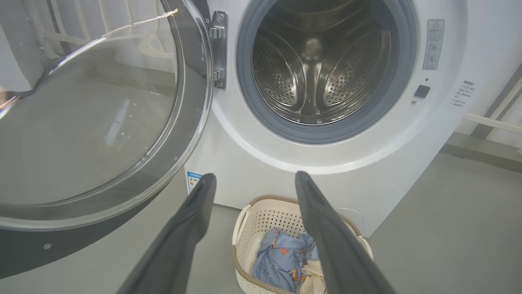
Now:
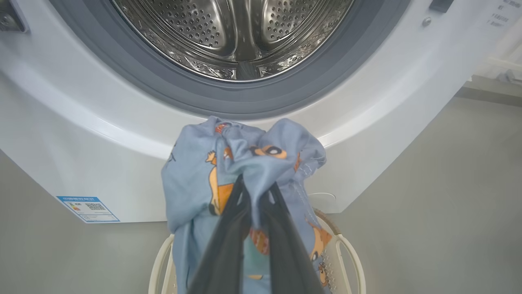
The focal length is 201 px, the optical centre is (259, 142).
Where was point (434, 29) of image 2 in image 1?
[418, 107]
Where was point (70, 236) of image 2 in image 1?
[177, 203]
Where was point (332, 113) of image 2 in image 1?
[359, 148]
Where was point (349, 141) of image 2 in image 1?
[371, 169]
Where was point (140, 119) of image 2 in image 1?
[252, 134]
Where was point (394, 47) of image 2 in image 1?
[395, 114]
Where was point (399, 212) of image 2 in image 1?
[430, 260]
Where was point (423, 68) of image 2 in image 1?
[416, 127]
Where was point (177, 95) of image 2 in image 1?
[274, 124]
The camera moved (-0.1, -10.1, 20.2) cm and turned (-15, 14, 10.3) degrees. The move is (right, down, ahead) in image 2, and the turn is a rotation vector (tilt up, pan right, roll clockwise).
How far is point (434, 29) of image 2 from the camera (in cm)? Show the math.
Match in image 1: (418, 107)
Lens distortion: too large to triangulate
Estimated depth: about 20.9 cm
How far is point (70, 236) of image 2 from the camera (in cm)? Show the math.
Match in image 1: (177, 203)
Lens distortion: too large to triangulate
Estimated depth: about 39.1 cm
